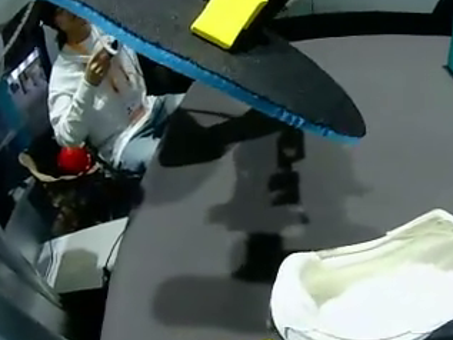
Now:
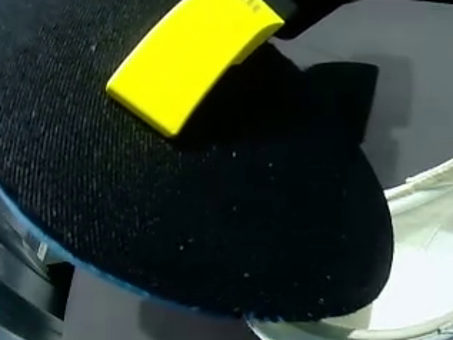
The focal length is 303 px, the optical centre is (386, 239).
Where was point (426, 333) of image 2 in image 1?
[402, 334]
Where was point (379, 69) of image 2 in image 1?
[363, 115]
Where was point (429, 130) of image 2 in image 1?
[407, 173]
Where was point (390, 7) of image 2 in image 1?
[371, 44]
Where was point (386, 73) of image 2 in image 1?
[369, 119]
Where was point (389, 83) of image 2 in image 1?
[372, 129]
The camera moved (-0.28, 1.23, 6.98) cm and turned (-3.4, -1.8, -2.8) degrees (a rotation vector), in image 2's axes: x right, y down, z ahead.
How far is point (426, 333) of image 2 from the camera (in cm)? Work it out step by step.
In image 1: (402, 334)
Lens distortion: too large to triangulate
Estimated depth ≈ 11.5 cm
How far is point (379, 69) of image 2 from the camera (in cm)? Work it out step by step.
In image 1: (363, 115)
Lens distortion: too large to triangulate
Estimated depth ≈ 38.9 cm
